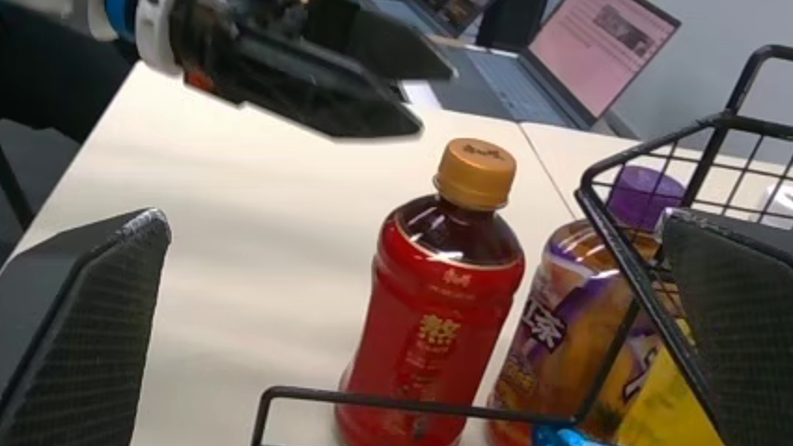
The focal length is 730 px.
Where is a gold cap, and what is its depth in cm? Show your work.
Position in the image: (474, 180)
Edge pixels: (441, 164), (509, 185)
Size in the image = √((509 - 441)² + (185 - 164)²) = 71 px
True size ≈ 2.8 cm
Distance = focal length × true size / size in the image = 730 × 2.8 / 71 = 28.8 cm
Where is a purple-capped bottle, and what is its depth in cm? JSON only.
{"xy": [577, 305], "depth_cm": 32.0}
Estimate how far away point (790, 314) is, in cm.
7.5
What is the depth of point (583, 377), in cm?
32.4
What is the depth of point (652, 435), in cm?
32.3
